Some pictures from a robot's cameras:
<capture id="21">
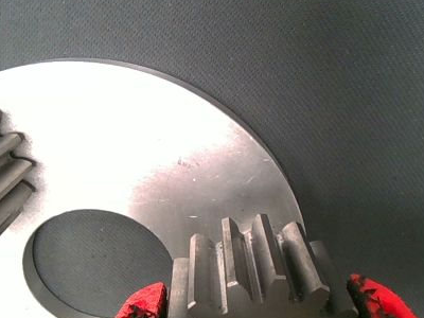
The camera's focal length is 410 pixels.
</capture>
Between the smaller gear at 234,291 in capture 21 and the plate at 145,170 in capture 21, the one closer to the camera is the smaller gear.
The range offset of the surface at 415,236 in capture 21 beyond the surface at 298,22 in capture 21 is 20 mm.
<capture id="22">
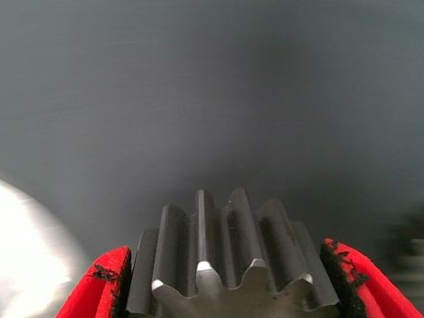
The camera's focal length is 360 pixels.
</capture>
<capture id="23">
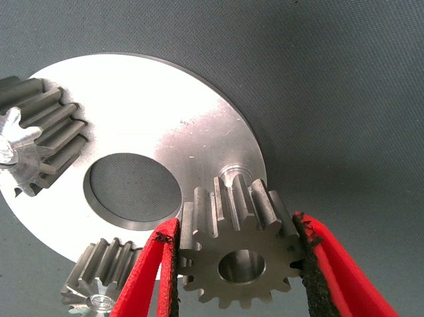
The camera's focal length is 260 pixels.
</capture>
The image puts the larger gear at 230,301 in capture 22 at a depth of 73 mm.
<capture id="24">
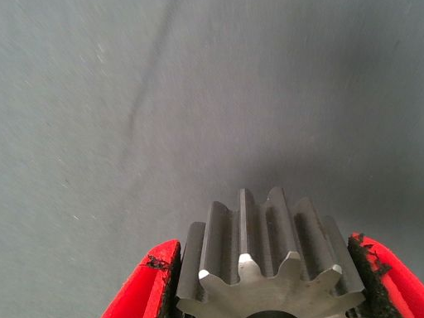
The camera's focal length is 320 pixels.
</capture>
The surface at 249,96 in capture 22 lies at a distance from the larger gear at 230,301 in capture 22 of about 93 mm.
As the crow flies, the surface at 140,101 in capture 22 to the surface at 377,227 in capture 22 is 123 mm.
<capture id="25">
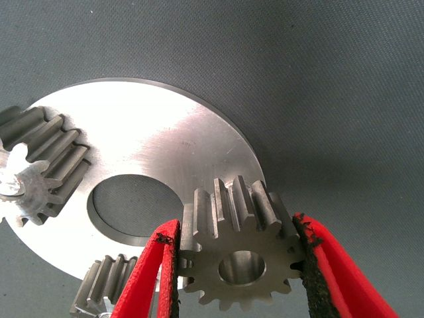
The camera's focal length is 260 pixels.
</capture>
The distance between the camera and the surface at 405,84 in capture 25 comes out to 116 mm.
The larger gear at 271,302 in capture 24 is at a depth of 72 mm.
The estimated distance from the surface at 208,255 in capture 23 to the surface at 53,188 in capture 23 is 98 mm.
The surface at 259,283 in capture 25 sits 87 mm from the camera.
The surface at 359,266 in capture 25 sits 165 mm from the camera.
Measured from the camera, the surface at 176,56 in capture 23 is 106 mm away.
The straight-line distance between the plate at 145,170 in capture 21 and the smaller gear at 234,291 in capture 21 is 56 mm.
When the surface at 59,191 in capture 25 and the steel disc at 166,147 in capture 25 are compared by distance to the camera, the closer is the surface at 59,191 in capture 25.
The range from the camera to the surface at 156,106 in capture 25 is 108 mm.
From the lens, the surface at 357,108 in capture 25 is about 119 mm away.
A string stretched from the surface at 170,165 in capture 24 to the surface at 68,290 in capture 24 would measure 105 mm.
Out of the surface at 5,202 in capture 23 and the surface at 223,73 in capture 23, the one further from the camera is the surface at 5,202 in capture 23.
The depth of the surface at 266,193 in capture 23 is 88 mm.
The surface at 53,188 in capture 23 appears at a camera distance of 131 mm.
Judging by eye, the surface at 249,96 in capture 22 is 148 mm from the camera.
